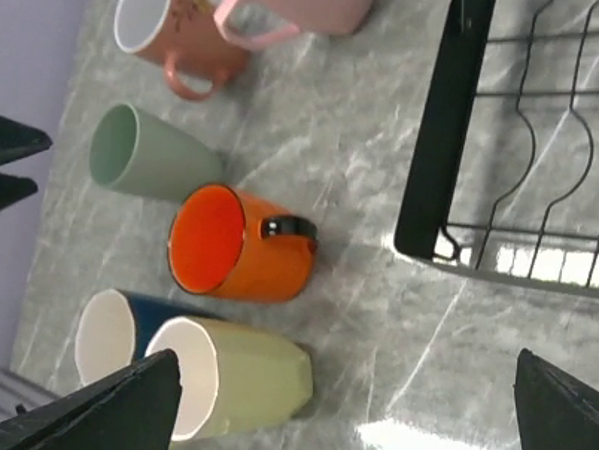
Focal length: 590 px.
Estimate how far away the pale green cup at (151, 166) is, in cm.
52.0
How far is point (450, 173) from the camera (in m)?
0.386
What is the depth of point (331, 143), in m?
0.497
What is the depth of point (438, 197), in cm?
38.0
